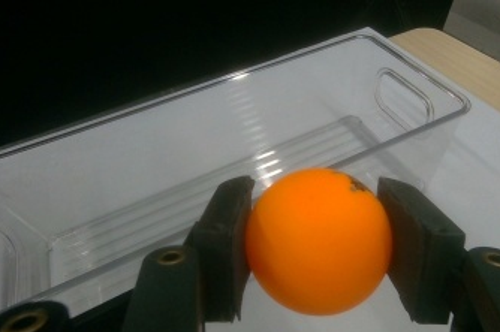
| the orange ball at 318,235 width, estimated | 4 centimeters |
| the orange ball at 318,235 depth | 8 centimeters |
